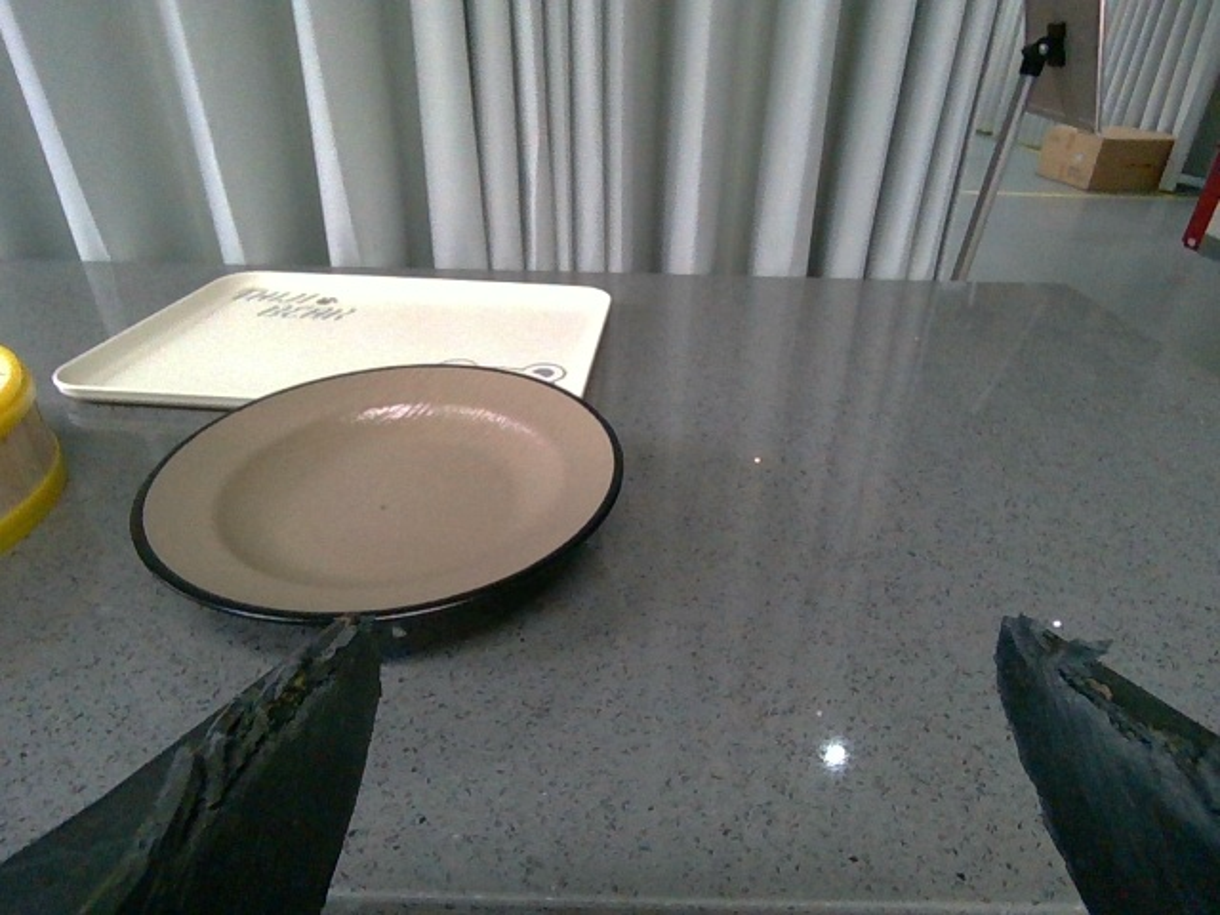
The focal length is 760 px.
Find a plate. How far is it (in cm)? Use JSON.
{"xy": [387, 494], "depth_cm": 40.0}
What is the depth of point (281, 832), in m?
0.08
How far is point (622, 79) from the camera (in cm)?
70.6
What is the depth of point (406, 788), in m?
0.27
